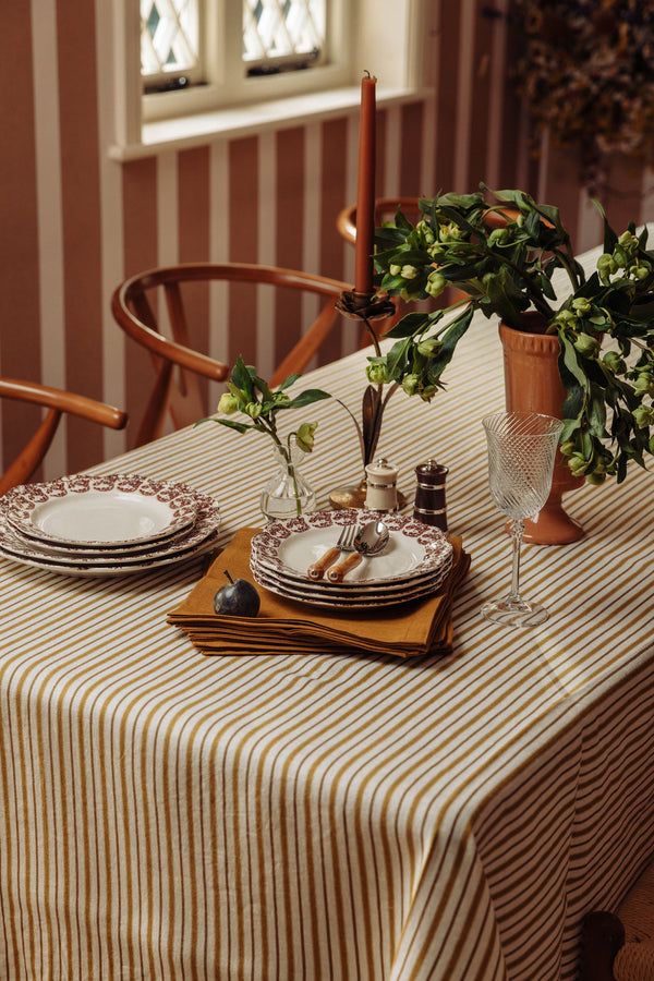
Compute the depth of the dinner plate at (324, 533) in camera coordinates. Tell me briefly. About 197 cm from the camera.
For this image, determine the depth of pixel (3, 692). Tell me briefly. 177 cm or so.
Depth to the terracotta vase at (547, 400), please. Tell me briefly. Depth: 203 cm.
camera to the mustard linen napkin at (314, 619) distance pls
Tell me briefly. It's 182 cm away.
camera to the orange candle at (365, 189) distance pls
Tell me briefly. The depth is 193 cm.
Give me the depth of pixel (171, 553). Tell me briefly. 196 cm.
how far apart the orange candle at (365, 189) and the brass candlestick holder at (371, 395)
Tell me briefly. Just about 26 cm.
